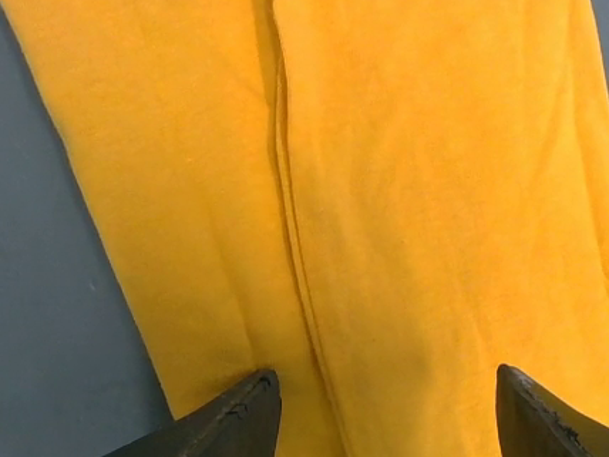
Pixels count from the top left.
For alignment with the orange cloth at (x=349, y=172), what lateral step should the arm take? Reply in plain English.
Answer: My estimate is 0.4 inches to the left.
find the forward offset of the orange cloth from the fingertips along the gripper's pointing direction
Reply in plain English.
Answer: 2.0 inches from the fingertips.
